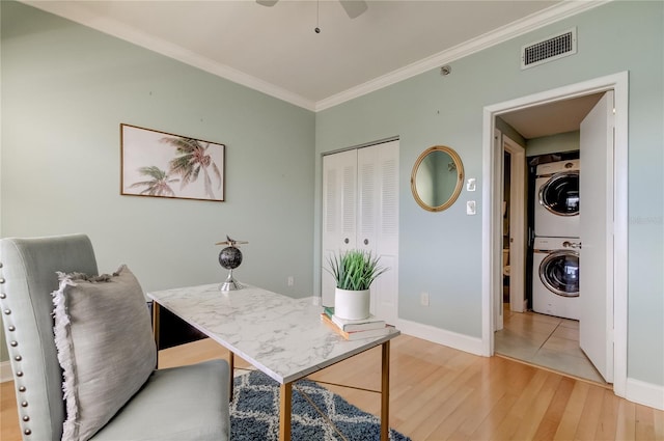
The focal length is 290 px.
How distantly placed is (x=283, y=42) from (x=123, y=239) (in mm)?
2123

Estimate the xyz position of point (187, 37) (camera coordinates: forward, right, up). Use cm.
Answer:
(251, -123, 156)

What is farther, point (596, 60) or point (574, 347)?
point (574, 347)

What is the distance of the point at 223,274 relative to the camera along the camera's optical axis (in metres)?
2.97

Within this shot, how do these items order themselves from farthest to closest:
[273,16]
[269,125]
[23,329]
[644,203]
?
1. [269,125]
2. [273,16]
3. [644,203]
4. [23,329]

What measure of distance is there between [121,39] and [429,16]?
243cm

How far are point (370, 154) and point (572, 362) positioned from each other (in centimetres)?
258

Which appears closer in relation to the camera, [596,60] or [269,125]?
[596,60]

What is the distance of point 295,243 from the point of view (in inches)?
144

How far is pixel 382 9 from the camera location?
212 centimetres

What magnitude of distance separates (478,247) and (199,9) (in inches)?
112

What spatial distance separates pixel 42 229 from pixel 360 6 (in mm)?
2615

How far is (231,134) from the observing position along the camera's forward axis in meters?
3.06

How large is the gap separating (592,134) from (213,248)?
3.38 metres

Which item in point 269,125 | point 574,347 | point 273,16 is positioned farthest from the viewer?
point 269,125

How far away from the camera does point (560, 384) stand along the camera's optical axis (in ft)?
6.58

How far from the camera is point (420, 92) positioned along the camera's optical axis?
2.87 metres

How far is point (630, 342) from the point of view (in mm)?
1842

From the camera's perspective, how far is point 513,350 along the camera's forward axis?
2.57 metres

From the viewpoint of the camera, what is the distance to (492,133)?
8.07ft

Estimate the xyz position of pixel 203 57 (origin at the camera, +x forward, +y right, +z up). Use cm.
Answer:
(279, -122, 155)

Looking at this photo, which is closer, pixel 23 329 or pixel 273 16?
pixel 23 329

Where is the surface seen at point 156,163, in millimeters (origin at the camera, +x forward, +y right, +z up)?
(2557, -1528, 496)
